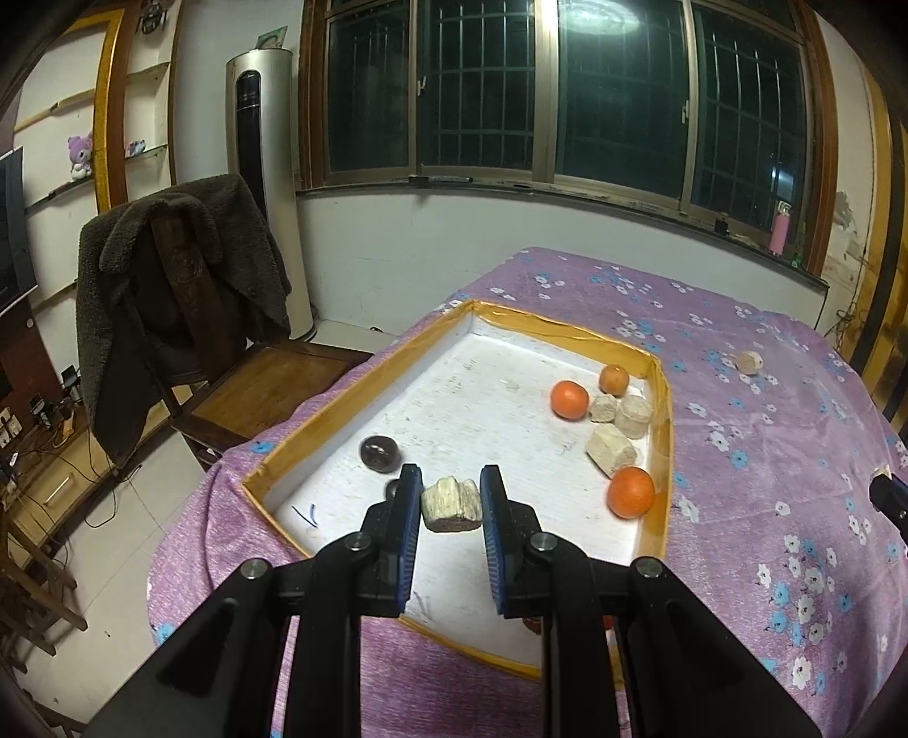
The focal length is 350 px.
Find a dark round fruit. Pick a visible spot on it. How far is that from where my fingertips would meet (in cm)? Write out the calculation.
Where the fingertips would meet: pixel (450, 474), depth ~ 13.1 cm
Dark round fruit: pixel (379, 452), depth ~ 22.6 cm
Forward = object depth - fingertip depth = 22.6 - 13.1 = 9.5 cm
Right of the fingertips ~ -4.7 cm
Down from the fingertips ~ 1.1 cm
Distance = sqrt(forward**2 + right**2 + down**2) = sqrt(9.5**2 + (-4.7)**2 + 1.1**2) = 10.7 cm
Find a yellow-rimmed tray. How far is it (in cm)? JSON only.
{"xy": [461, 395], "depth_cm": 30.7}
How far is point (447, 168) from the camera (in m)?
1.455
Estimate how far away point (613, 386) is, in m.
0.307
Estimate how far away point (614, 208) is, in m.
1.126
